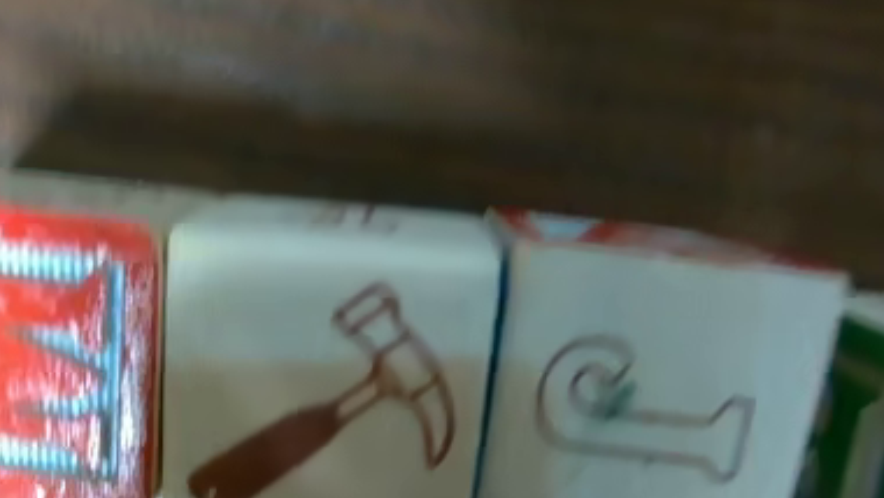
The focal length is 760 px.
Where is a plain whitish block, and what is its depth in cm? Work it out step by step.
Position in the image: (668, 329)
Endpoints: (496, 376), (809, 418)
Apparent size = sqrt((809 - 496)^2 + (418 - 376)^2) = 316 px
True size: about 2.9 cm
Depth = focal length * true size / apparent size = 760 * 2.9 / 316 = 7.0 cm
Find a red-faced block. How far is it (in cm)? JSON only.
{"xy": [3, 296], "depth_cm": 6.9}
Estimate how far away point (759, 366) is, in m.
0.07
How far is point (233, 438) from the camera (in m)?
0.07
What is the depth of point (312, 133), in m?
0.09
